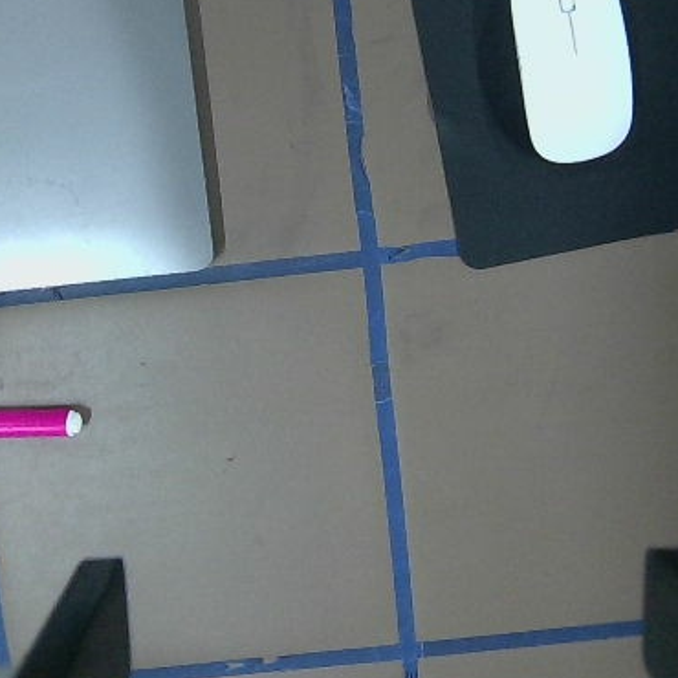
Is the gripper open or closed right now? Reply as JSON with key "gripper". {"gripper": "open"}
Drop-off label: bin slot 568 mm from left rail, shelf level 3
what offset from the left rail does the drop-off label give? The label gives 568 mm from the left rail.
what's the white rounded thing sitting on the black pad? It's a computer mouse.
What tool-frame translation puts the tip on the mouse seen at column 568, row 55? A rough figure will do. It needs 5 in to the right, 5 in up and 12 in forward.
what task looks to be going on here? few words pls Sorting or placing desk items on a taped grid
